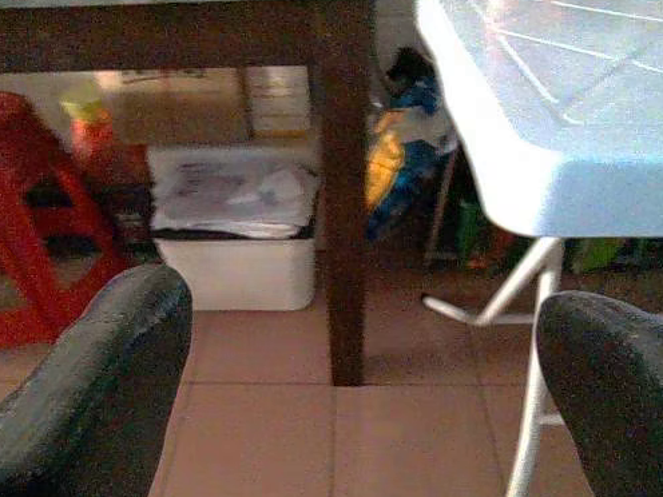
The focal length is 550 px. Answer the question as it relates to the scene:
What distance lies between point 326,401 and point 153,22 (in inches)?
27.35

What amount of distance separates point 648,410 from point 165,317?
0.070 metres

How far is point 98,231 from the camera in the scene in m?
1.204

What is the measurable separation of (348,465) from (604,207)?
0.771 m

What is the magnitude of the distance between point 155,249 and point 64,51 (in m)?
0.786

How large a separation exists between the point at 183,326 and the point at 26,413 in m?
0.037

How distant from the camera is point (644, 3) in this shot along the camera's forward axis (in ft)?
1.495

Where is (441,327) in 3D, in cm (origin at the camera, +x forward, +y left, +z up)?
(114.8, -23.6, -17.0)

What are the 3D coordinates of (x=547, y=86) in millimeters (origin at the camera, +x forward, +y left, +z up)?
(310, -123, 92)

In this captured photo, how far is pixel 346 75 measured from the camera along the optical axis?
651mm

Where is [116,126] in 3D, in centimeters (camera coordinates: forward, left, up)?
(119.7, 47.1, 26.9)

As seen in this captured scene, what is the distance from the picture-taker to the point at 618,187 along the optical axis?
0.237m

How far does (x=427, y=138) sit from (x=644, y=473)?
0.926 m

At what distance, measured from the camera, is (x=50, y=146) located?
1.023 m

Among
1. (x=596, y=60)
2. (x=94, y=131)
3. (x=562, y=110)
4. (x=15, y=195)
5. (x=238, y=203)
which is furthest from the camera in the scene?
(x=94, y=131)

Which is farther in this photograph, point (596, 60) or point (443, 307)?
point (443, 307)

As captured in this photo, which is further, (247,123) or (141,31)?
(247,123)

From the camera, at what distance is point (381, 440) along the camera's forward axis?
93.7cm

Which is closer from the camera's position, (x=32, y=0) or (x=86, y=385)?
(x=86, y=385)

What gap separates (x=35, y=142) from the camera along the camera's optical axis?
982mm

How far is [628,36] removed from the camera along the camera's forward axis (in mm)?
381

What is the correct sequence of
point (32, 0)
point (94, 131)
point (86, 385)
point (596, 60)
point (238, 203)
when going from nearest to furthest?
point (86, 385) < point (596, 60) < point (32, 0) < point (238, 203) < point (94, 131)

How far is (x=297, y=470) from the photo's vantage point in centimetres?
90.0
